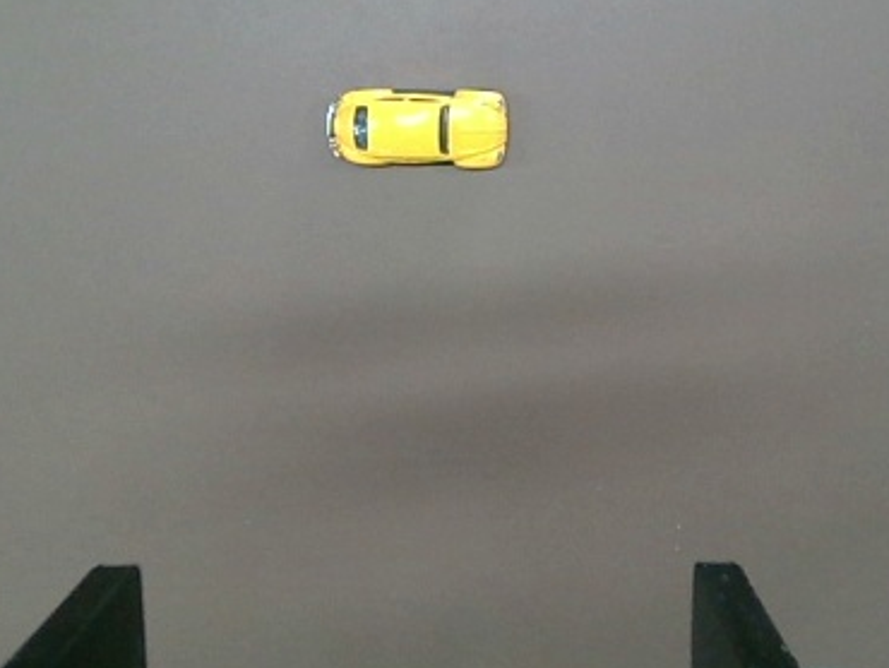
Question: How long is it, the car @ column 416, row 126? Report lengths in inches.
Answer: about 4.3 in

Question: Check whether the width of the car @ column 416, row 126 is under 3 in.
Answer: yep

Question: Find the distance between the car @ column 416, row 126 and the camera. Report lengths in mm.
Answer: about 556 mm

